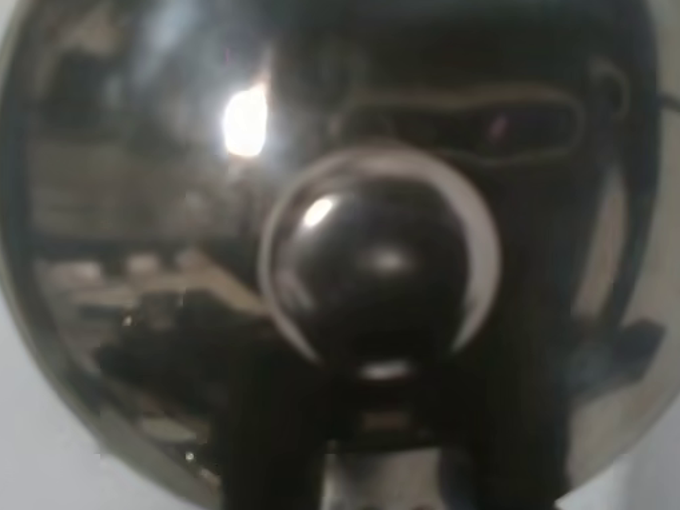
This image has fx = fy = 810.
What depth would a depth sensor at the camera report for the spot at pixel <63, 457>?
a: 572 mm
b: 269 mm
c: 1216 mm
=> b
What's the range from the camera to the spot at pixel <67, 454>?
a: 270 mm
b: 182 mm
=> a
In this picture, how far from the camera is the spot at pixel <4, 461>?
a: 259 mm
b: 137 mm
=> a
